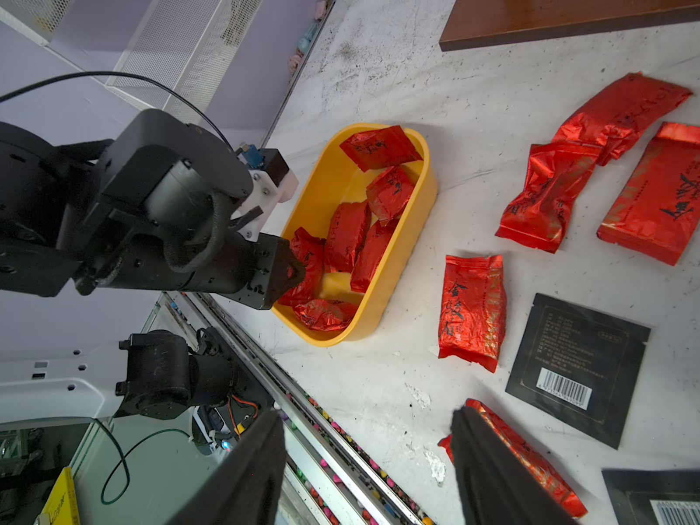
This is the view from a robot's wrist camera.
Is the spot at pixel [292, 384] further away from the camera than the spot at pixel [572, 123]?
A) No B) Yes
B
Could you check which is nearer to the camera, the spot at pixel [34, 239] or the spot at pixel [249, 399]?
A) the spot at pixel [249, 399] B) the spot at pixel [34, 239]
B
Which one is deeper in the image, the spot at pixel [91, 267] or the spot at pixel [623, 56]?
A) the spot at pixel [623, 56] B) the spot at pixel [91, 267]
A
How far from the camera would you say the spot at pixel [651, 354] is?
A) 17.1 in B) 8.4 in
B
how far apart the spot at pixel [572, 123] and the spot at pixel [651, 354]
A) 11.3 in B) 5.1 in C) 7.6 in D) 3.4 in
C
